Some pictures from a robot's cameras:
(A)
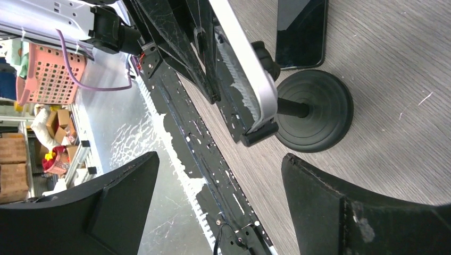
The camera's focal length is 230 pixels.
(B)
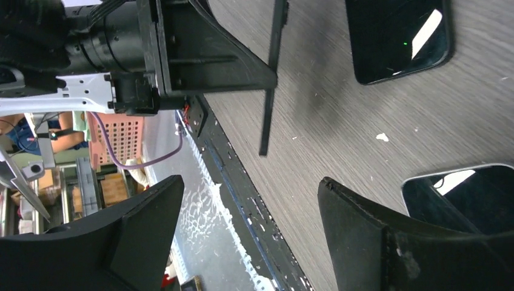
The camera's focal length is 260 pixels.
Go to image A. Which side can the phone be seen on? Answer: Right.
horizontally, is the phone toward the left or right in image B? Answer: Right.
